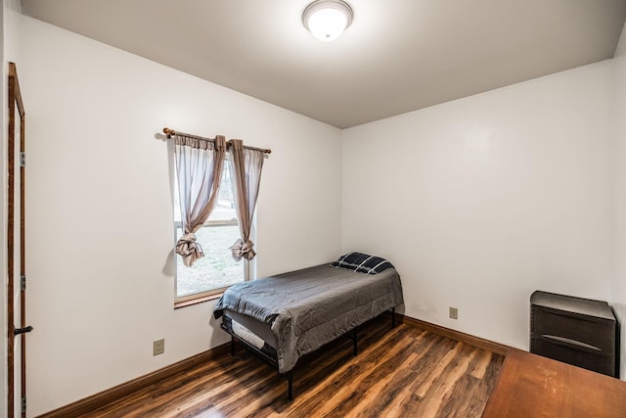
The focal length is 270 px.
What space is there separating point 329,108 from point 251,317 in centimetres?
240

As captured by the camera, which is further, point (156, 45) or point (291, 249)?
point (291, 249)

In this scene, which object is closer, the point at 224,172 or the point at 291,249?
the point at 224,172

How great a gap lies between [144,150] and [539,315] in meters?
3.37

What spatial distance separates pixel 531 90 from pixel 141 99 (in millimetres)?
3380

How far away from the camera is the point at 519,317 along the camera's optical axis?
2512 millimetres

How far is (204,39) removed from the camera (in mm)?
1884

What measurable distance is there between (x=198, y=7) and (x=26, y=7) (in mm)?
1026

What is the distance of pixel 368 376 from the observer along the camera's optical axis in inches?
89.8

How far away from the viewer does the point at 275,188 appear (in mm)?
3092

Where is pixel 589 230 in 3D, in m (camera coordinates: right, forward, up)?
(2.28, 2.20, -0.18)

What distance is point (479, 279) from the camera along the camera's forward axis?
275 centimetres

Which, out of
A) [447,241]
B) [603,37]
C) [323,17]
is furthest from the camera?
[447,241]

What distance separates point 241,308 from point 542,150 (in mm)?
3002

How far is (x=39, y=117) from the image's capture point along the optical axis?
1702mm

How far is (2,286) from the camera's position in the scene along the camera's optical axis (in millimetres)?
963

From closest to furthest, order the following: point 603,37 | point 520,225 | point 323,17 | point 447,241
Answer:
point 323,17
point 603,37
point 520,225
point 447,241

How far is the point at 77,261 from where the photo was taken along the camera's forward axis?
1.83 metres

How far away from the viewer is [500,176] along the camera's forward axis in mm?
2629

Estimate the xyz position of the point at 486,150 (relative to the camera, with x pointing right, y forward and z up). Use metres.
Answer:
(1.76, 2.72, 0.60)

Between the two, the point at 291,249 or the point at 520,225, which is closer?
the point at 520,225

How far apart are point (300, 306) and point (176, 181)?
1501 mm

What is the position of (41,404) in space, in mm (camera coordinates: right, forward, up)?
(-1727, 1700, -1244)
